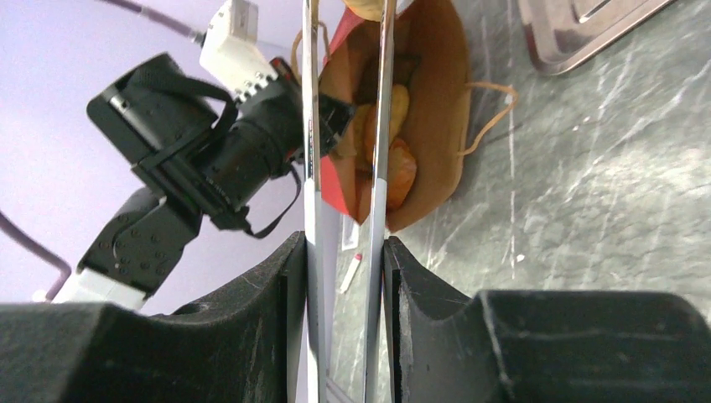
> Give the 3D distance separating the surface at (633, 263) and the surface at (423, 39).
approx 30.4 cm
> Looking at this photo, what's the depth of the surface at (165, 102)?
Depth: 25.7 cm.
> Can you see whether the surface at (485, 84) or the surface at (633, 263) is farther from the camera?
Farther: the surface at (485, 84)
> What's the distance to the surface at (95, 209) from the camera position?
Approximately 64.9 cm.
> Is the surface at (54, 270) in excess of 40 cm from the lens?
yep
